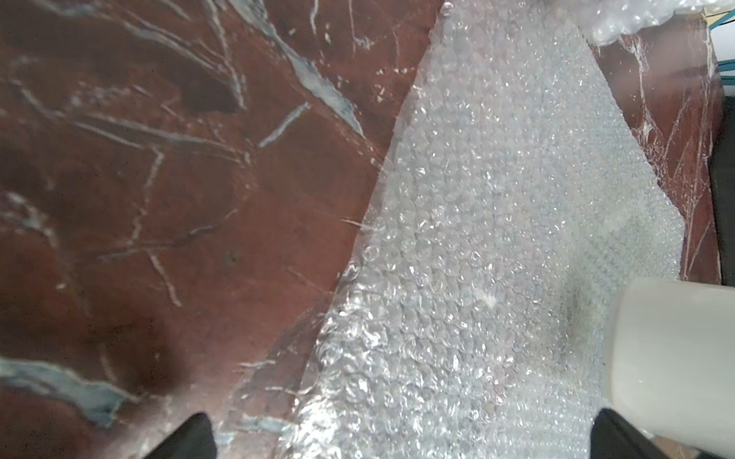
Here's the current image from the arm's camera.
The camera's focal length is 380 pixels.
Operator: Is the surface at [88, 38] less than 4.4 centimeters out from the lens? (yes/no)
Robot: no
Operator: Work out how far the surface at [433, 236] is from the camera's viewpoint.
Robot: 16.9 centimeters
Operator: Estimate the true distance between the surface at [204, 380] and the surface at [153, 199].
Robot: 5.1 centimeters
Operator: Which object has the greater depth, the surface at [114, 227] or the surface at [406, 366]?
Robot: the surface at [406, 366]
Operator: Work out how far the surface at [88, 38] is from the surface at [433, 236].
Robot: 13.0 centimeters
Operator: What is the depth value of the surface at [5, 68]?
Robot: 8.7 centimeters
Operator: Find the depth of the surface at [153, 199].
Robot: 10.6 centimeters
